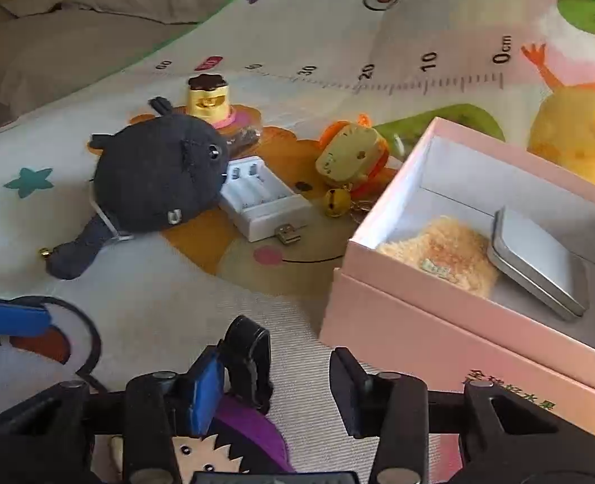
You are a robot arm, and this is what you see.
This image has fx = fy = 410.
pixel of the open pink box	<522, 264>
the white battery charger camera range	27.5 centimeters.
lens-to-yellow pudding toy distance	39.2 centimeters.
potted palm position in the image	Not visible.
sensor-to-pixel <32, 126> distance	37.0 centimeters.
